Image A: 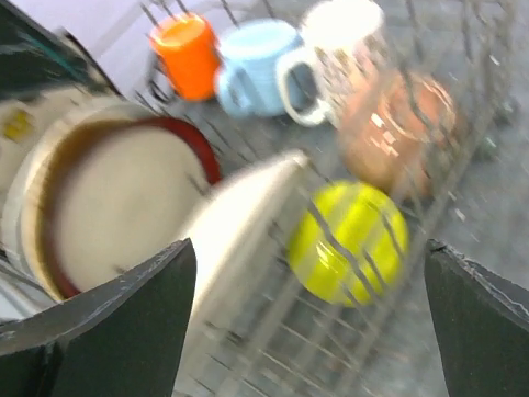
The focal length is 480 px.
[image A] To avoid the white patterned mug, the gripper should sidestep left.
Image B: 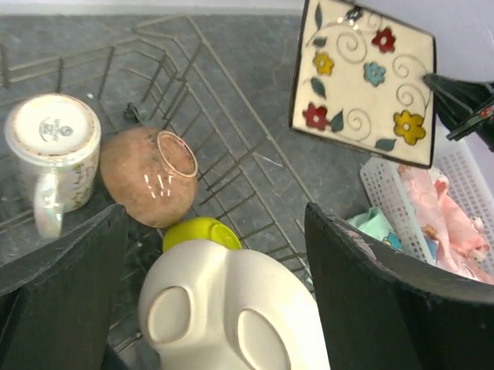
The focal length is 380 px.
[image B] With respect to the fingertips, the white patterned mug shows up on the left side of the frame.
